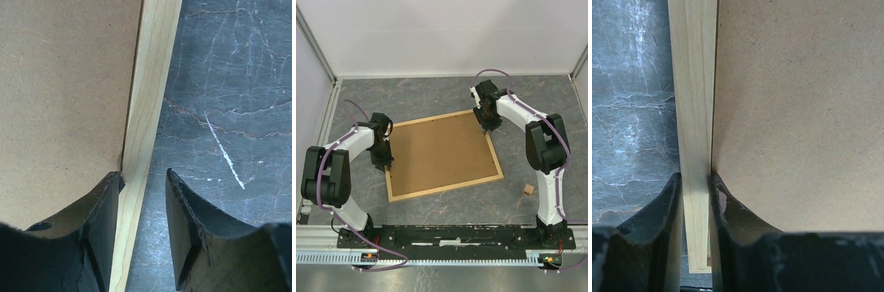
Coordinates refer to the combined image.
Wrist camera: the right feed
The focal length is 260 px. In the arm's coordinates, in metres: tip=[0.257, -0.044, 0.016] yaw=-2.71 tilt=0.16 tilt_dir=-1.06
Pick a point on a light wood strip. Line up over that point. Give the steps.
Light wood strip: at (693, 91)
Going straight down, the gripper lands at: (696, 178)
Error right in the picture ≈ -0.001 m
Error up in the picture ≈ 0.057 m
Picture right, in the arm's axes = (cos(yaw), sin(yaw)) = (cos(-2.71), sin(-2.71)) = (-0.908, -0.418)
Picture up, in the arm's axes = (-sin(yaw), cos(yaw)) = (0.418, -0.908)
Move = error right × picture right + error up × picture up = -0.001 × (-0.908, -0.418) + 0.057 × (0.418, -0.908) = (0.025, -0.051) m
New position = tip + move = (0.257, -0.044) + (0.025, -0.051) = (0.282, -0.095) m
Distance to move = √(0.025² + (-0.051)²) = 0.057 m
Lined up before the move (within 0.02 m)? 0.057 ≥ 0.02, so no
